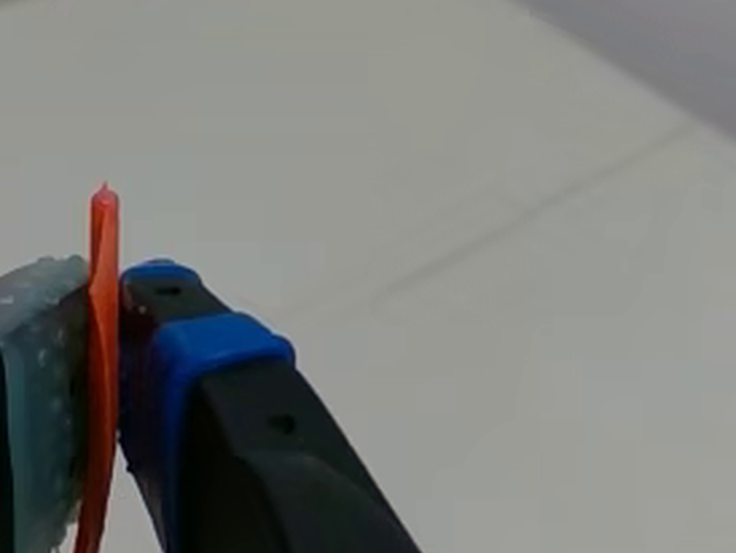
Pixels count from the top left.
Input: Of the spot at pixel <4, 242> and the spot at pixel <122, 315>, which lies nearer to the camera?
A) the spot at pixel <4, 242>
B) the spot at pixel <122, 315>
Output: B)
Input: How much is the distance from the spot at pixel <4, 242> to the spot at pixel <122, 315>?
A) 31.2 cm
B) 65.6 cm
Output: A)
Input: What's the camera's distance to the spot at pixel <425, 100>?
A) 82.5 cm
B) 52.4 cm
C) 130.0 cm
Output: B)
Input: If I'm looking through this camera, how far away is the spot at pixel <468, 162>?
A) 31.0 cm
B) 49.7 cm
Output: B)
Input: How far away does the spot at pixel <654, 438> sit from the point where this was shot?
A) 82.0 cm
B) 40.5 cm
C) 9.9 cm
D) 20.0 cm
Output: B)
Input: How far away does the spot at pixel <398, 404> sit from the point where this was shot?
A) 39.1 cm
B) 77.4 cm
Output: A)
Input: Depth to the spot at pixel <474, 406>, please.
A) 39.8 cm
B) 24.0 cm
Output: A)
